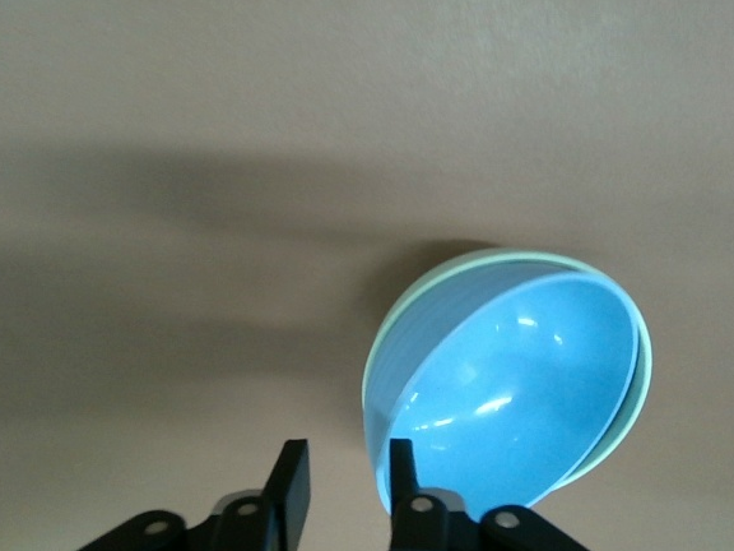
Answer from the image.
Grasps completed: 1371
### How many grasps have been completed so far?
So far, 1371 grasps have been completed.

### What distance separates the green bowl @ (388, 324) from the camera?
21.6 centimetres

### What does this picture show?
A blue bowl sits tilted inside a pale green bowl on a plain greyish surface, with a black gripper at the bottom edge.

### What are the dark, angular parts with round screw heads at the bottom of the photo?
The gripper's fingers

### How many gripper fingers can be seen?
Two

